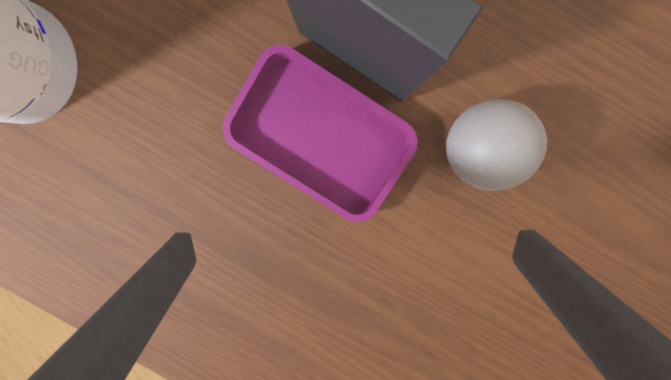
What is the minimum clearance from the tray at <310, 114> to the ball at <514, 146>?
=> 13 millimetres
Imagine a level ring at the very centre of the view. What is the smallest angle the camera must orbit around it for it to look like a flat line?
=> 83 degrees
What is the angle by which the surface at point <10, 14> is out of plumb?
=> 0 degrees
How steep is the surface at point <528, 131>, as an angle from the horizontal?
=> 22 degrees
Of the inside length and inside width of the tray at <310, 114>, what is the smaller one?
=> 47 millimetres
